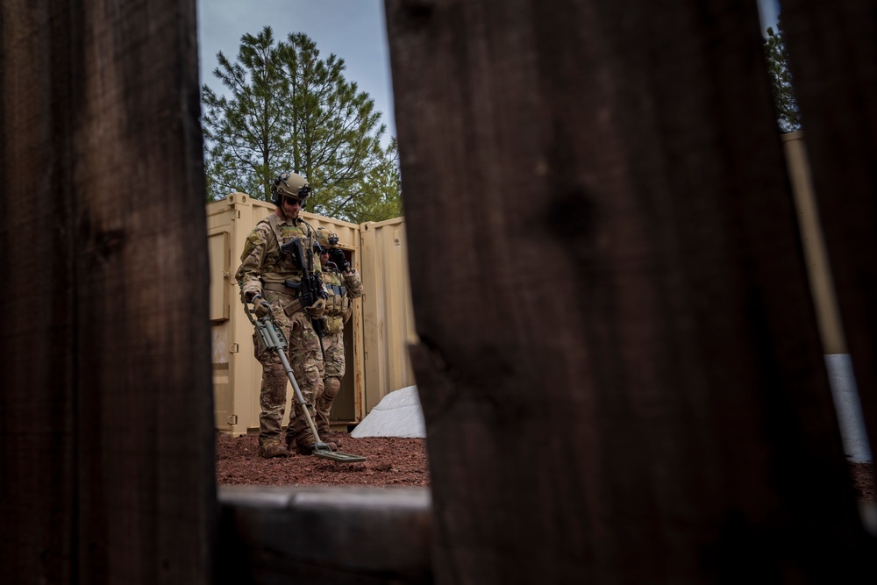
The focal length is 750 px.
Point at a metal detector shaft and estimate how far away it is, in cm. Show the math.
Location: (280, 348)
Opposite edges: (245, 299), (338, 460)
Size in pixels = √((338 - 245)² + (460 - 299)²) = 186 px
Actual size ≈ 113.3 cm
Depth = focal length × actual size / size in pixels = 750 × 113.3 / 186 = 456.9 cm
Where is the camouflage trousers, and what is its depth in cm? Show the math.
Location: (279, 379)
Opposite edges: (279, 440), (291, 296)
Size in pixels = √((291 - 279)² + (440 - 296)²) = 144 px
Actual size ≈ 93.5 cm
Depth = focal length × actual size / size in pixels = 750 × 93.5 / 144 = 487.0 cm
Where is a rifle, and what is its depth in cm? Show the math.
Location: (307, 281)
Opposite edges: (293, 239), (324, 352)
Size in pixels = √((324 - 293)² + (352 - 239)²) = 117 px
Actual size ≈ 77.1 cm
Depth = focal length × actual size / size in pixels = 750 × 77.1 / 117 = 494.2 cm
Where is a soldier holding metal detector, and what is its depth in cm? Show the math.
Location: (285, 317)
Opposite edges: (280, 175), (288, 454)
Size in pixels = √((288 - 280)² + (454 - 175)²) = 279 px
Actual size ≈ 182.7 cm
Depth = focal length × actual size / size in pixels = 750 × 182.7 / 279 = 491.1 cm
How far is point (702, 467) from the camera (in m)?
1.426
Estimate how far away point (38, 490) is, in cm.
177.8
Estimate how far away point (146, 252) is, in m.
1.702
